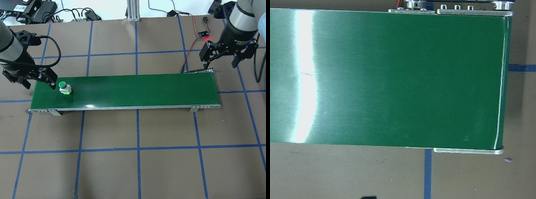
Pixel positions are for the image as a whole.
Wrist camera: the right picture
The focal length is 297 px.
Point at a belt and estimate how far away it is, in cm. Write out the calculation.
Position in the image: (398, 78)
Edges: (371, 145), (374, 12)
Size in the image = √((374 − 371)² + (145 − 12)²) = 133 px
Physical size ≈ 14.8 cm
Distance from the camera = focal length × physical size ÷ size in the image = 297 × 14.8 ÷ 133 = 33.0 cm
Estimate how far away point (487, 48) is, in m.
0.316
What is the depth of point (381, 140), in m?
0.338
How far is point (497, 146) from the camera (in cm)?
33.5
